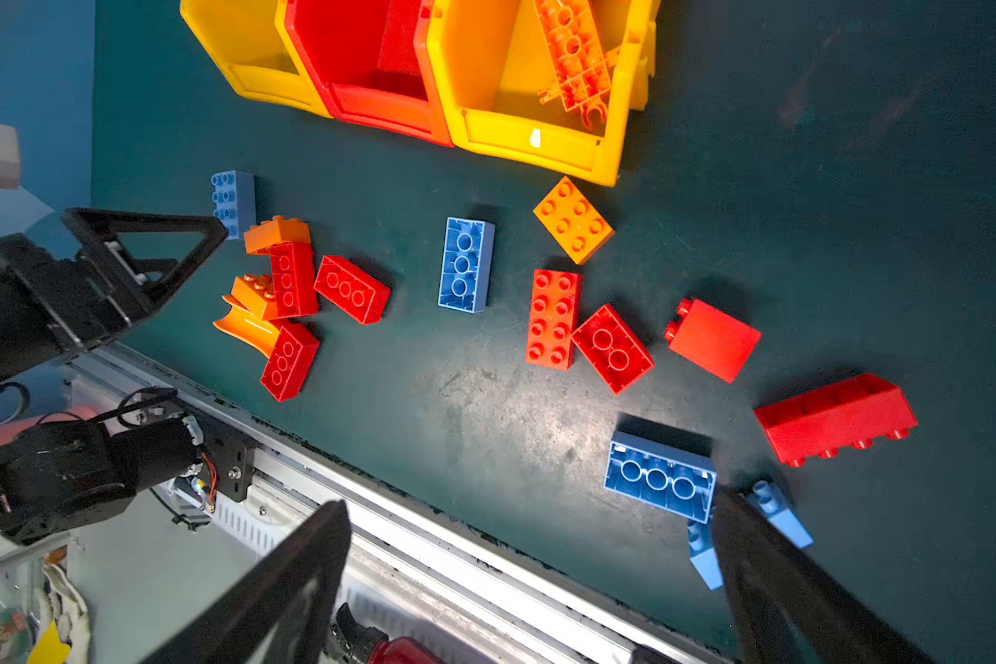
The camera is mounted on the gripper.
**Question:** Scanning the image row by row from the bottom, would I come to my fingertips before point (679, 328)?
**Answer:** yes

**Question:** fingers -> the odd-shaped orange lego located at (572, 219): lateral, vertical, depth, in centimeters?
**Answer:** 4.1 to the right / 2.4 up / 18.9 forward

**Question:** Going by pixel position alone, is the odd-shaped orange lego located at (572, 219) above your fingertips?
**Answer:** yes

